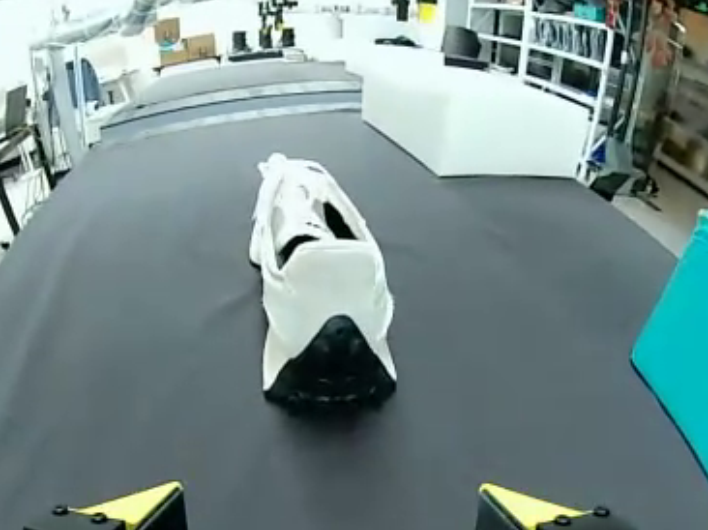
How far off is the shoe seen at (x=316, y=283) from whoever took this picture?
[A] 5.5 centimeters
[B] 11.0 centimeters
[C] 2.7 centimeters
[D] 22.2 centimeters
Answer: [D] 22.2 centimeters
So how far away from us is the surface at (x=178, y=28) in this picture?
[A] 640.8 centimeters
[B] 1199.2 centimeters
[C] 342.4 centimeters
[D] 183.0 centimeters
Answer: [C] 342.4 centimeters
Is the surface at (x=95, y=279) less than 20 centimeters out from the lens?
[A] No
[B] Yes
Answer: [A] No
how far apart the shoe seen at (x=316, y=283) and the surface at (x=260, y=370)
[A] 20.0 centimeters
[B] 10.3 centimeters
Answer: [B] 10.3 centimeters
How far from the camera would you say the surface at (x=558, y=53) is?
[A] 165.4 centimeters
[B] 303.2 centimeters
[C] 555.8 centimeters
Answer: [B] 303.2 centimeters
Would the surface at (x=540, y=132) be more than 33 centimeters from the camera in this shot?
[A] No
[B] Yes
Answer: [B] Yes
